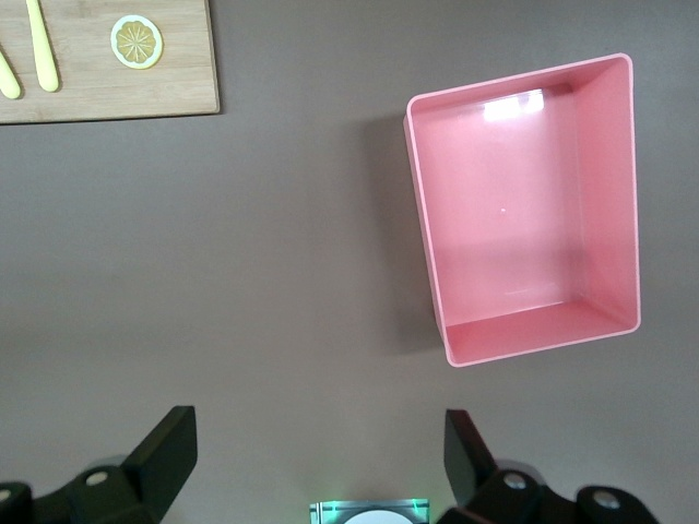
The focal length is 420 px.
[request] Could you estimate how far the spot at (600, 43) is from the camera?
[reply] 52.3cm.
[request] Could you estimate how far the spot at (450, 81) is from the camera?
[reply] 53.0cm.
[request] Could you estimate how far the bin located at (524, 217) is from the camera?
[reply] 57.2cm.
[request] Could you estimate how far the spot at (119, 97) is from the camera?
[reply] 52.1cm.
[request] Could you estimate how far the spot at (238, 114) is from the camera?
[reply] 53.5cm.
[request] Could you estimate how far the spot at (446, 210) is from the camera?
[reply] 56.7cm.
